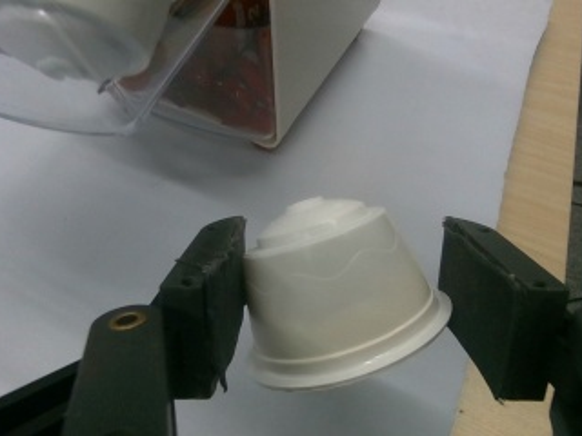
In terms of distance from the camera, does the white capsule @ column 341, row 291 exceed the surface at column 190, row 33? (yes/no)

No

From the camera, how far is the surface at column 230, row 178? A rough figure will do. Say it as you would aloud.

Two hundred twelve millimetres

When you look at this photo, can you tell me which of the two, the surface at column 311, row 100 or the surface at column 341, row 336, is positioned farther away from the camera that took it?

The surface at column 311, row 100

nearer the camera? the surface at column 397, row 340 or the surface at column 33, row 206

The surface at column 397, row 340

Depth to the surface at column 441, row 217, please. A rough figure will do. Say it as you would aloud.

One hundred ninety-six millimetres

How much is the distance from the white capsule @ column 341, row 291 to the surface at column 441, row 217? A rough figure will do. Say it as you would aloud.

One hundred thirty-two millimetres

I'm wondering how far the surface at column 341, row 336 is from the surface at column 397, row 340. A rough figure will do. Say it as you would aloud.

Twelve millimetres

